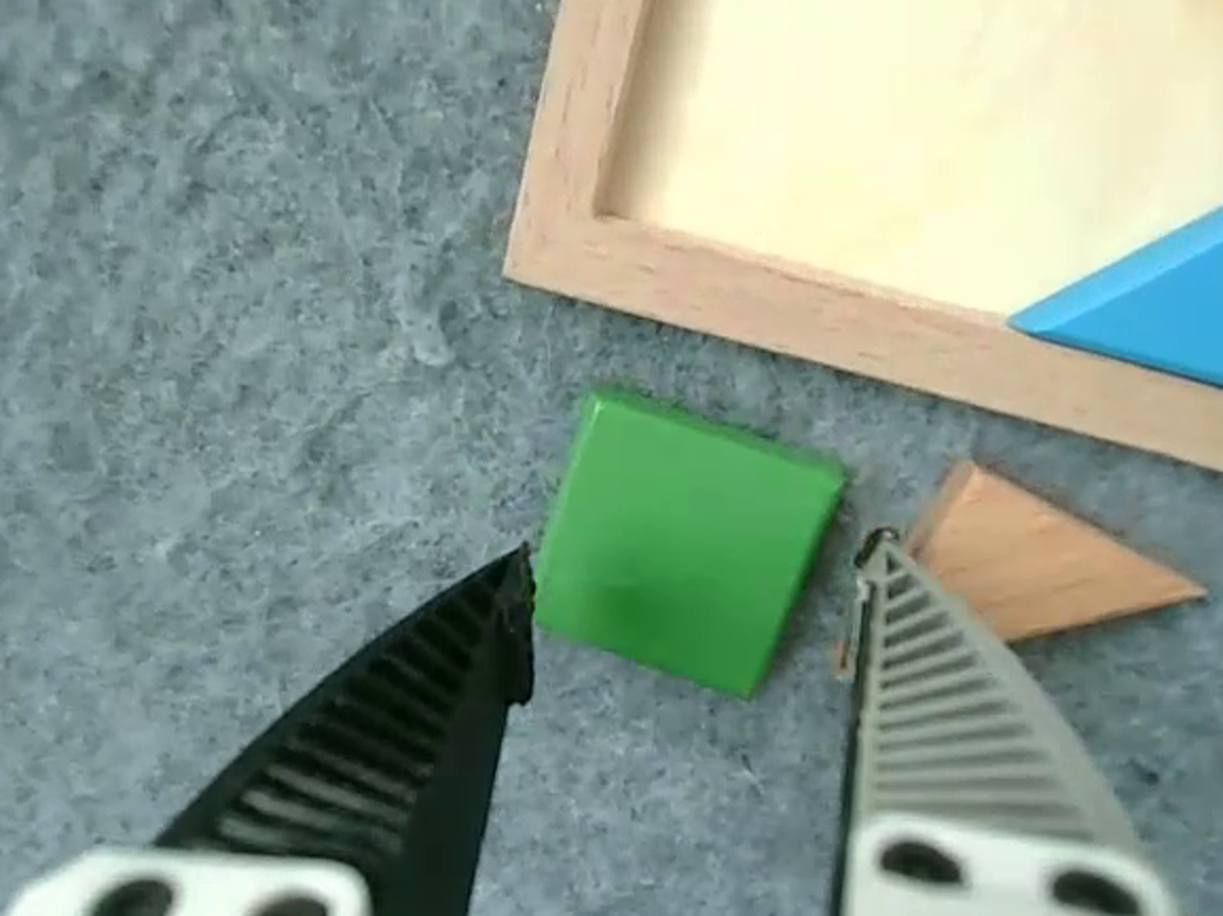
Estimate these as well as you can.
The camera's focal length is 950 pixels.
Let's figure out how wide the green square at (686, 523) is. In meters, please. 0.034 m
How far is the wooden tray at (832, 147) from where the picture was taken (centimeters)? 11.7 cm
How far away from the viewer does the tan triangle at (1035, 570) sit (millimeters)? 123 mm
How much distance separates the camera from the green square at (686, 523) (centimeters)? 12.8 cm
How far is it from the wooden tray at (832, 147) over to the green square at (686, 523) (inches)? 2.0 in
